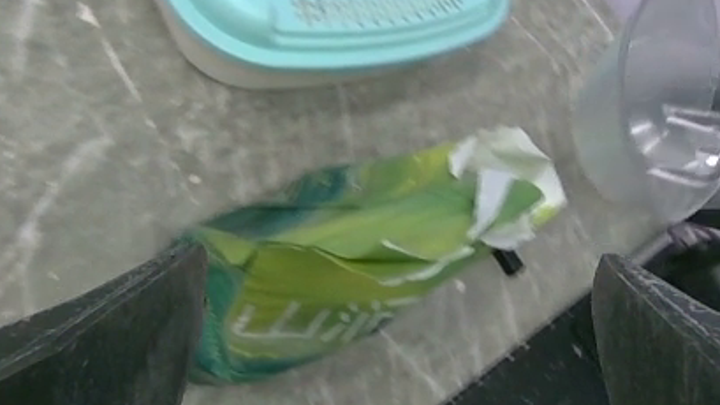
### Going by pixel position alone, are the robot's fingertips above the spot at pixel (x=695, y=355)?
Yes.

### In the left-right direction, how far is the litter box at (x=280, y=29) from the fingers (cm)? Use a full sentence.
Seen from the wrist camera, the litter box at (x=280, y=29) is offset from the fingertips by 10.4 cm to the left.

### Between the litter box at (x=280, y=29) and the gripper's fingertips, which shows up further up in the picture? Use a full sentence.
In the picture, the litter box at (x=280, y=29) appears further up.

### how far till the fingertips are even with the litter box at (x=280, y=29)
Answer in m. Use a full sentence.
The approach depth from the fingertips to the litter box at (x=280, y=29) is about 0.323 m.

